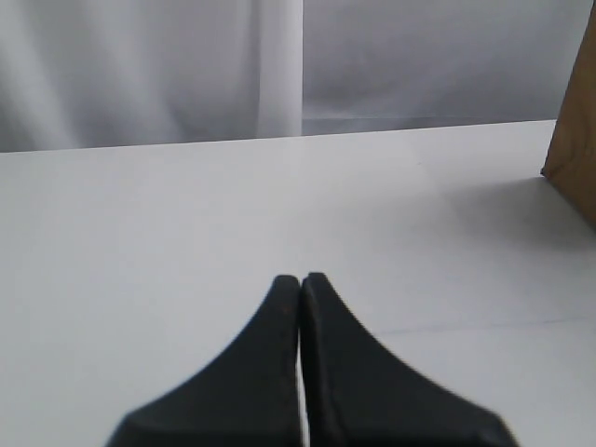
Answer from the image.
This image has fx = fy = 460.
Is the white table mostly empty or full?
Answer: Mostly empty
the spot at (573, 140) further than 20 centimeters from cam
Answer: yes
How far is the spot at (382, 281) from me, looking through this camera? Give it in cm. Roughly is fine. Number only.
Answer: 40
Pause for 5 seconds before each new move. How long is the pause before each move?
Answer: 5 seconds
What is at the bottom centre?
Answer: Part of the gripper
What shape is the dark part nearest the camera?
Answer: It is roughly triangular, narrowing to a point at the top.
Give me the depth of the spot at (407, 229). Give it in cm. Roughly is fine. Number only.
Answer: 46
